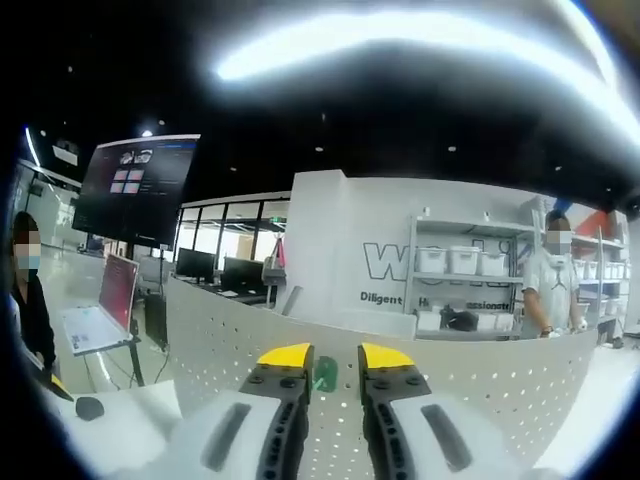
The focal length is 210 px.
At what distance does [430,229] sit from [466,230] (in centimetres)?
44.2

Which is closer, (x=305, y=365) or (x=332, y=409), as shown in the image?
(x=305, y=365)

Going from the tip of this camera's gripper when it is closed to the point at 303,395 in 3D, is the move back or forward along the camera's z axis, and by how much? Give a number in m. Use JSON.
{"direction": "back", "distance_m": 0.068}

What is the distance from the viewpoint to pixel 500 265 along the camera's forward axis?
5.337ft

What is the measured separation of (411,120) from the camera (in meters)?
1.831

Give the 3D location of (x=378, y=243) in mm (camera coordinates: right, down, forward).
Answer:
(594, -26, 2713)

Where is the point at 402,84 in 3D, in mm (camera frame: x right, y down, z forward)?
(629, -1455, 1425)

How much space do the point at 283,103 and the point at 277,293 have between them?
7.814 feet

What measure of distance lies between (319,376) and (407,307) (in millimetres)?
2080

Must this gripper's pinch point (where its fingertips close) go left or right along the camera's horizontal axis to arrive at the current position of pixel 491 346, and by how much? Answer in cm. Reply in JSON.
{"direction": "right", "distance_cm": 14.4}

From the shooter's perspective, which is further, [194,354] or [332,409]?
[194,354]

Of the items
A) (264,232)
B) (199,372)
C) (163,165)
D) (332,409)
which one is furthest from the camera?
(264,232)

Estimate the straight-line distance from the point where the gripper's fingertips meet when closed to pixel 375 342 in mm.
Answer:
76

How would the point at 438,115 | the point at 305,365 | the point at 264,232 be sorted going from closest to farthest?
1. the point at 305,365
2. the point at 438,115
3. the point at 264,232

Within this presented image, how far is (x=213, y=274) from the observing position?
2648mm

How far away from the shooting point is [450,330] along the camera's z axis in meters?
1.825

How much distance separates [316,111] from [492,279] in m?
2.501

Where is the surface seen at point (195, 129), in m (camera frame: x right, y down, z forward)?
(-1.852, -1.566, 2.089)

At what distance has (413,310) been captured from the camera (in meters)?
2.333

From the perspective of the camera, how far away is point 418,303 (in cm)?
233.3

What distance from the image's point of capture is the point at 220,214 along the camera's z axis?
14.743 ft

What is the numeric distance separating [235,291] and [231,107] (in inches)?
88.09

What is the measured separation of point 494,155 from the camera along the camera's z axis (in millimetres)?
1875

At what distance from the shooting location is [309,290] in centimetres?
266.8

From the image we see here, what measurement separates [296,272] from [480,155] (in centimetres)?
284.0

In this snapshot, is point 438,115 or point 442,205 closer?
point 438,115

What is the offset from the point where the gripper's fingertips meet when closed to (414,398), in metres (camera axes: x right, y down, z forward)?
(0.018, 0.000, -0.070)
